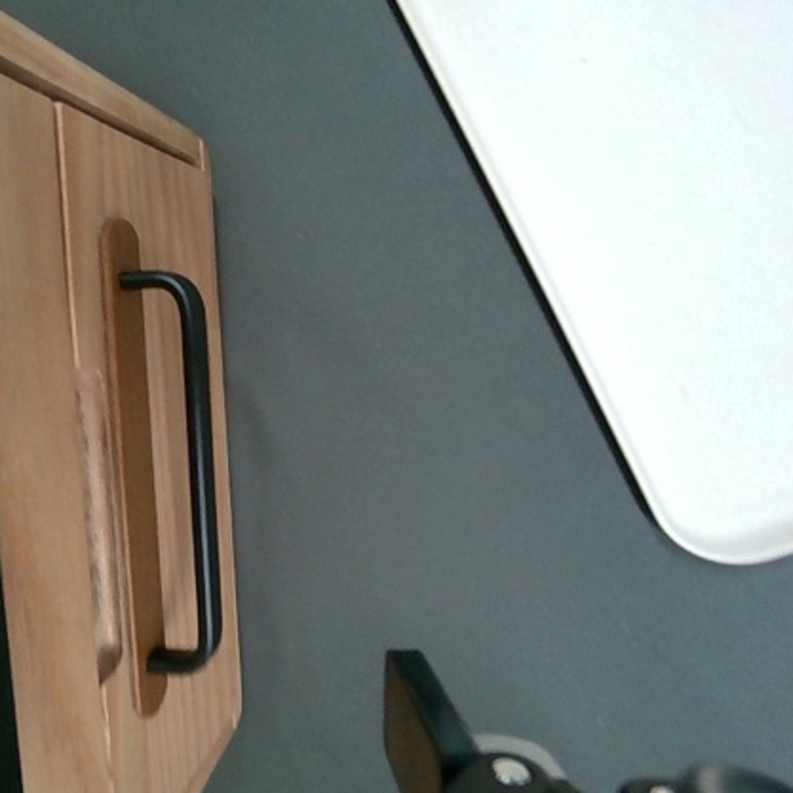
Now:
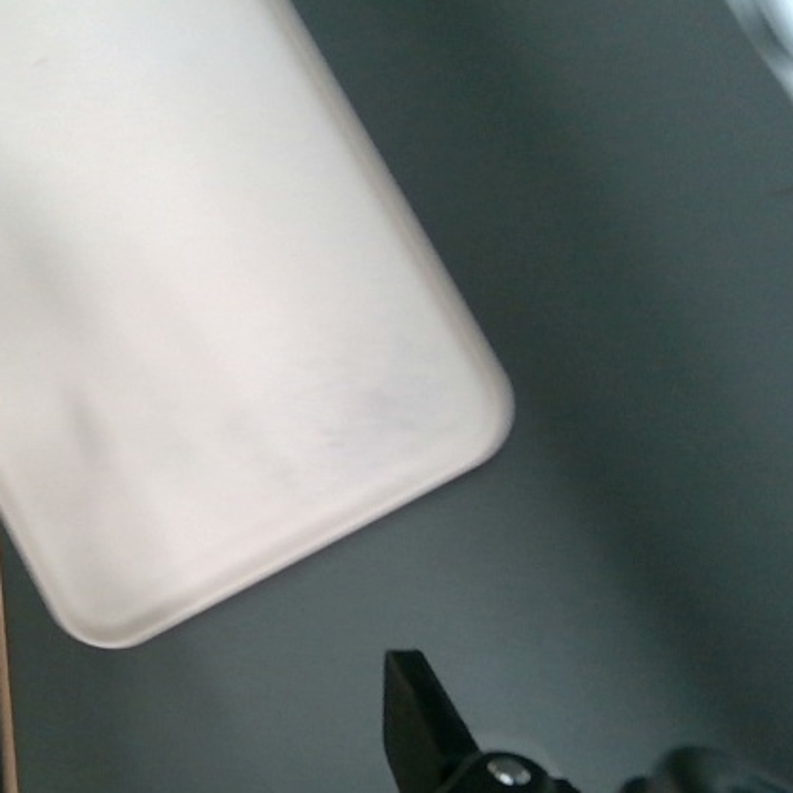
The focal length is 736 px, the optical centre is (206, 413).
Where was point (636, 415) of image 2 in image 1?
out of view
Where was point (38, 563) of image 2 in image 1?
[631, 458]
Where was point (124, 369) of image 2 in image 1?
[780, 229]
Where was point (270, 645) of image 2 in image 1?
out of view
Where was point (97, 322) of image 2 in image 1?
[747, 168]
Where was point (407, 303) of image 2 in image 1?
out of view
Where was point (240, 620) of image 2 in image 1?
out of view
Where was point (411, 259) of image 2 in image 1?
out of view
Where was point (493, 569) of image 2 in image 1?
out of view
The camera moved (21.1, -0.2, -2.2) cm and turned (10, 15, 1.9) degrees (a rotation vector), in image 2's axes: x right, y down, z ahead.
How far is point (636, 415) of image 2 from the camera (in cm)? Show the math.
Same point in image 1: out of view, so can't triangulate
Estimated depth ≈ 39.5 cm
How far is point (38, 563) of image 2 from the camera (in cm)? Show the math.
Same point in image 1: (631, 458)
Lens distortion: small
Corrected for the turn = (631, 458) rotated by (-10, -15, -1.9) degrees = (413, 568)
Parallax in x = 413 - 38 = 375 px
Pixels from centre = 413 - 206 = 207 px
Depth = (focal length · move right - pixels from centre · move ahead) / parallax = (736 · 21.1 - 207 · (-2.2)) / 375 = (15529.6 - (-455.4)) / 375 = 15985 / 375 = 42.6 cm
